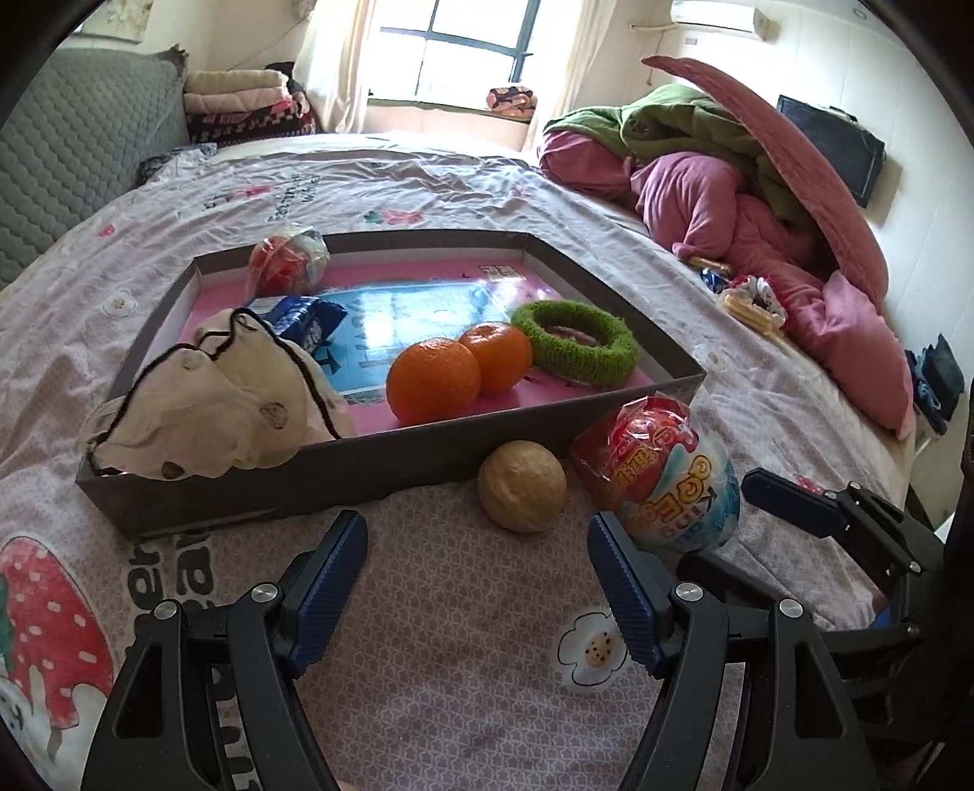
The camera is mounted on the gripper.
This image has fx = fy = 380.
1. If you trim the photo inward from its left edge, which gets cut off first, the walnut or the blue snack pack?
the blue snack pack
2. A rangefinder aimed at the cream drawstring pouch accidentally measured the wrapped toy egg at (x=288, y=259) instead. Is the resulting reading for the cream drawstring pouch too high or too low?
too high
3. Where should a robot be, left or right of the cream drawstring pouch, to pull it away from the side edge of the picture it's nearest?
right
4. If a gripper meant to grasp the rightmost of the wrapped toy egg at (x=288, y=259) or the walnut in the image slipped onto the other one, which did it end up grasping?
the wrapped toy egg
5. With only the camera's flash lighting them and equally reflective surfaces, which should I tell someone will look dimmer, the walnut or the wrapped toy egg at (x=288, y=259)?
the wrapped toy egg
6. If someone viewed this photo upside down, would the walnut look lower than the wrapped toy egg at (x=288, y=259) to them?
no
